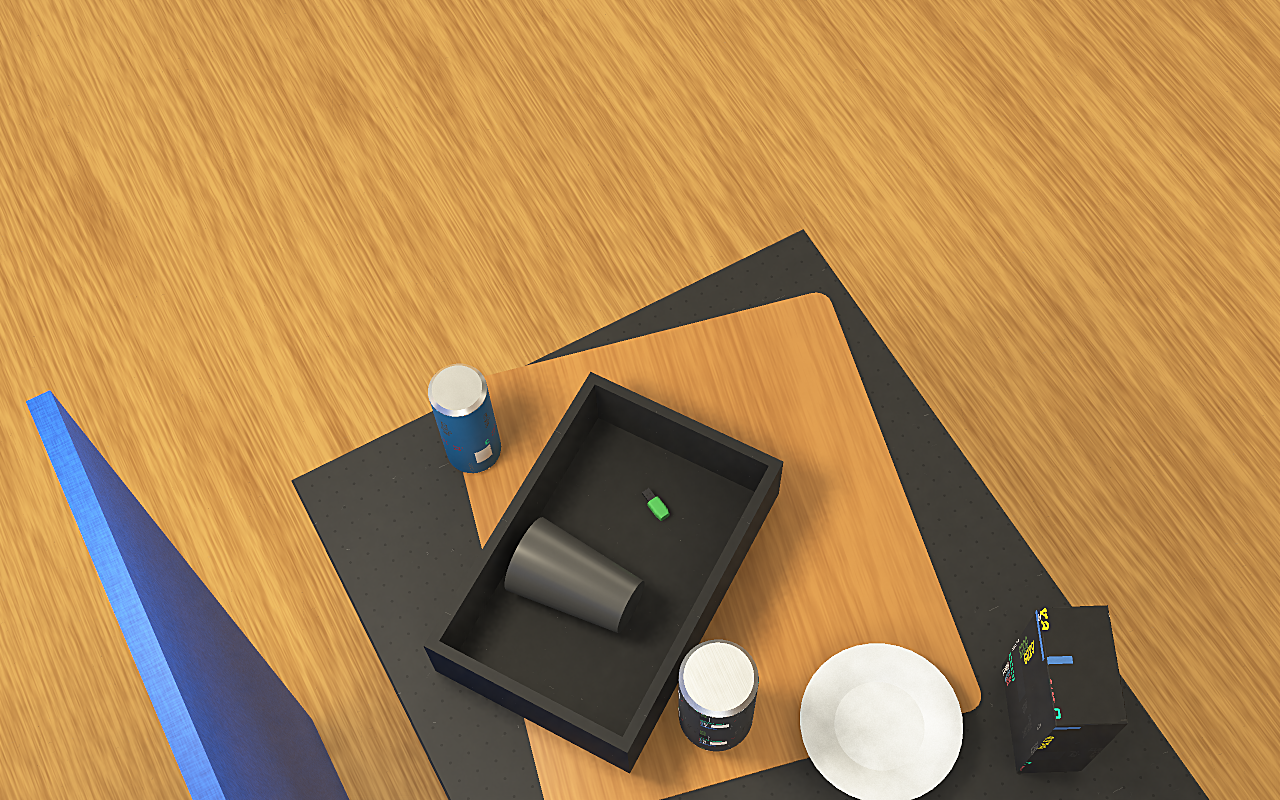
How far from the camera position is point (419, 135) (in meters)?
2.523

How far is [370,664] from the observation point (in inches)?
84.04

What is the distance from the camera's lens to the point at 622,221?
244.2 cm

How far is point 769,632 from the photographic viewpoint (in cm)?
143.4

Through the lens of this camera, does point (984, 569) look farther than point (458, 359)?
No

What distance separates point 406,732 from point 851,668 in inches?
34.37

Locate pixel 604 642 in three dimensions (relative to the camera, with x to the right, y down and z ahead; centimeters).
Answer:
(-3.2, 22.1, 143.0)

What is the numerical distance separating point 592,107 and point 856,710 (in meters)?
1.393

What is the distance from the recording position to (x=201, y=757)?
1095 millimetres

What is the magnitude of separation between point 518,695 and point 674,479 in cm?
27.6

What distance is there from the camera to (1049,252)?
240.0cm

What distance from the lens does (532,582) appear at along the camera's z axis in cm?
139.5

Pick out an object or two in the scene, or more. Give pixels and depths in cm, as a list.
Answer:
- plate [881,723]: 139.0 cm
- cup [572,577]: 138.8 cm

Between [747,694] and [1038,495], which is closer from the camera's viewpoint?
[747,694]

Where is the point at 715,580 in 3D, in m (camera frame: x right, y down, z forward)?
(0.066, 0.158, 1.378)

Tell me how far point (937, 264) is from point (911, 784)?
46.83 inches

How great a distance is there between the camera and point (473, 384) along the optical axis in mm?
1403

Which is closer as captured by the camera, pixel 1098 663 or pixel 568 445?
pixel 1098 663
